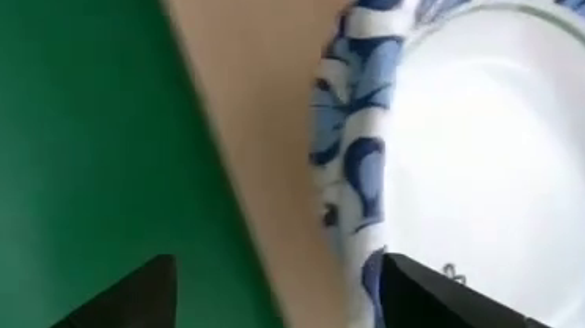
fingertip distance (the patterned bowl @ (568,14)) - 16.1 cm
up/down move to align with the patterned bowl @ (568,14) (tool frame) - 5.3 cm up
